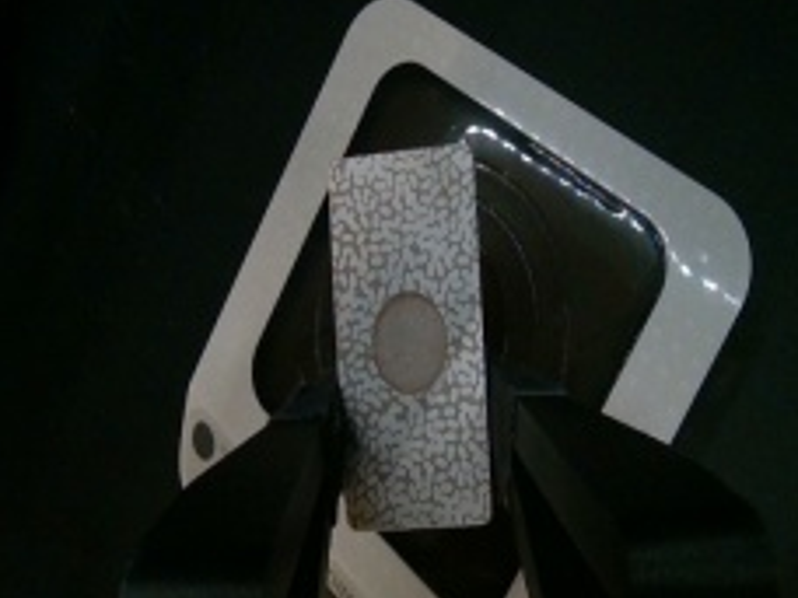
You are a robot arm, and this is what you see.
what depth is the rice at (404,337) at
approximately 129 mm
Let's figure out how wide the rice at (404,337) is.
approximately 35 mm
